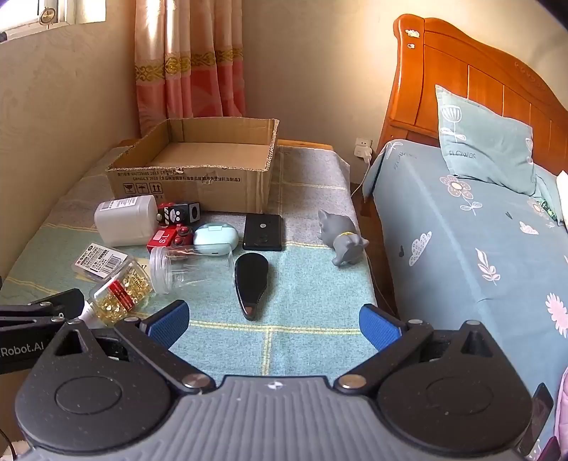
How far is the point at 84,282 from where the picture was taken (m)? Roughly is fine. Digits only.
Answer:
0.28
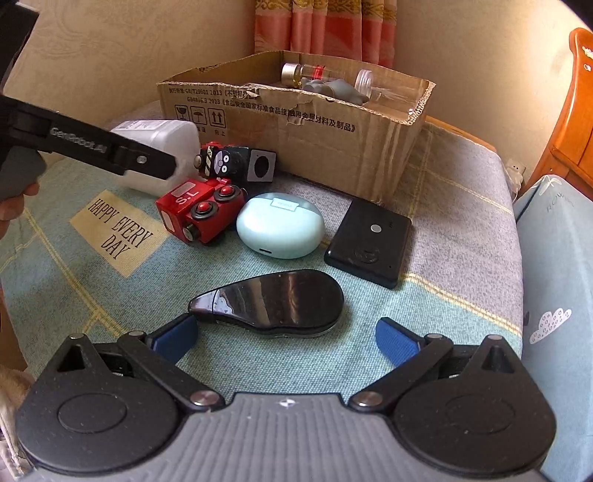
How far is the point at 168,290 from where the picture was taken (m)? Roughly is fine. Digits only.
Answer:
0.16
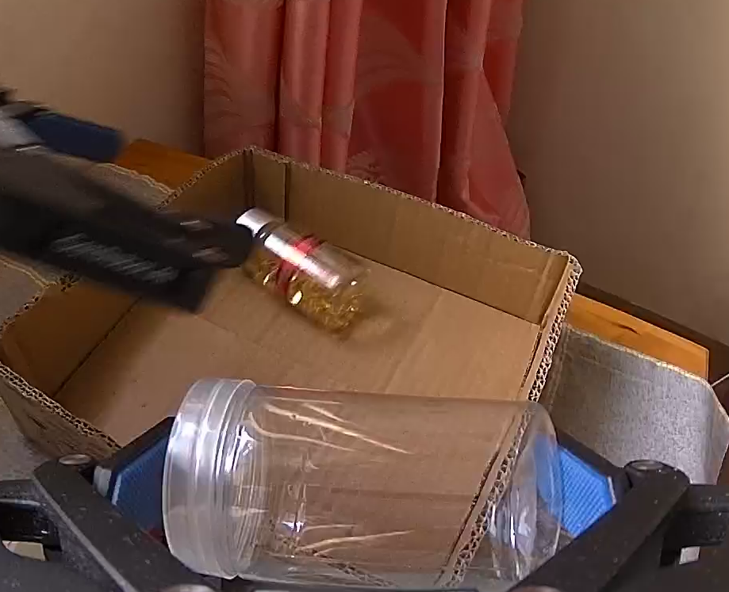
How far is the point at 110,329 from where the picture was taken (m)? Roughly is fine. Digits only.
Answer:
0.35
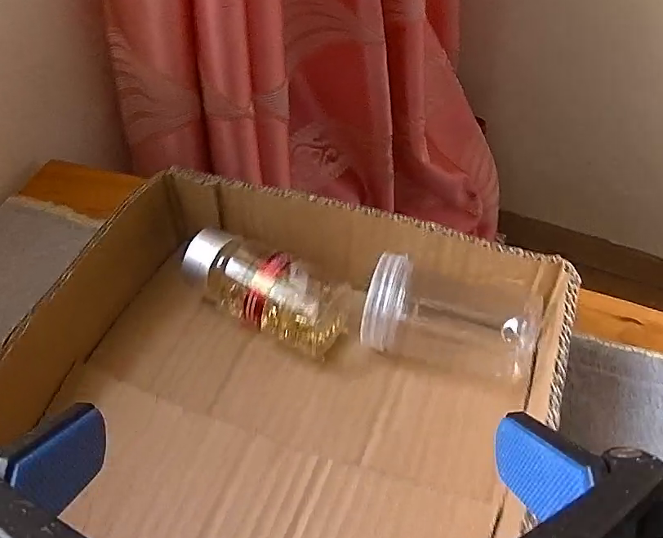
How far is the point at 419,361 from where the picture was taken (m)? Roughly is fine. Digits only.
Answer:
0.34
